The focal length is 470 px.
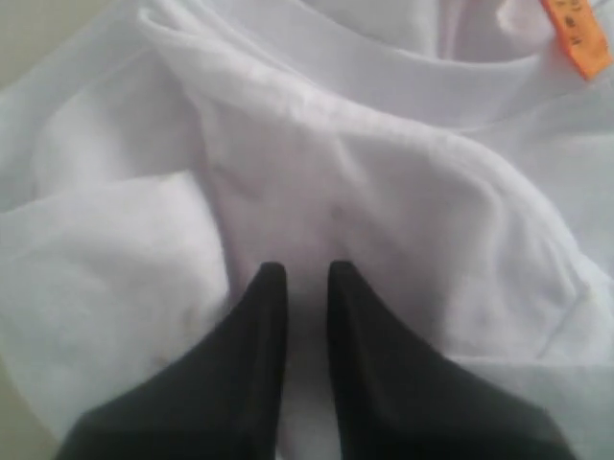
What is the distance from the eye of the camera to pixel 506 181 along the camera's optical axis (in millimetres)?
111

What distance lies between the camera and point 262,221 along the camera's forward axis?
125 millimetres

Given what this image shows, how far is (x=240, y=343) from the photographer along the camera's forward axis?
0.083 m

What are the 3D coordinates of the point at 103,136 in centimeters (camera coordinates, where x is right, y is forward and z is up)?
(-5.5, 13.0, 2.0)

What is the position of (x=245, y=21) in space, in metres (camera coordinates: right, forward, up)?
(-0.016, 0.127, 0.050)

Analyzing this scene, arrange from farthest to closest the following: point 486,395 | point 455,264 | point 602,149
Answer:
point 602,149, point 455,264, point 486,395

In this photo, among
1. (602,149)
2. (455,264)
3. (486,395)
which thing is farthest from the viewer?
(602,149)

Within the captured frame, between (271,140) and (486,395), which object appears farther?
(271,140)

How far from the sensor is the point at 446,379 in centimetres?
6.9

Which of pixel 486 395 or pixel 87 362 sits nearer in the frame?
pixel 486 395

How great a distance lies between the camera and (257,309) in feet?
0.316

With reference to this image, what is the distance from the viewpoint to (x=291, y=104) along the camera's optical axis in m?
0.116

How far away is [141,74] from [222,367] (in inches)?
3.66

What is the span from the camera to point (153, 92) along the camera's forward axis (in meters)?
0.134

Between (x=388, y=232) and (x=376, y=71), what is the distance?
0.043m

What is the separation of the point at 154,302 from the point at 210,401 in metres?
0.057

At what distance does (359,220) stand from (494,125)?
0.151 ft

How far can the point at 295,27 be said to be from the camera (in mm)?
127

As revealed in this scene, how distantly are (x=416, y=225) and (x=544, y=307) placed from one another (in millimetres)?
35

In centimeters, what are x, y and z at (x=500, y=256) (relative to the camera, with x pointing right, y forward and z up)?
(4.5, 11.0, -1.1)

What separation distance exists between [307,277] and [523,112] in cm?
7.3

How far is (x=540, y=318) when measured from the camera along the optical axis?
0.111 meters

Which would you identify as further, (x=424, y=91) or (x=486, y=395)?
(x=424, y=91)
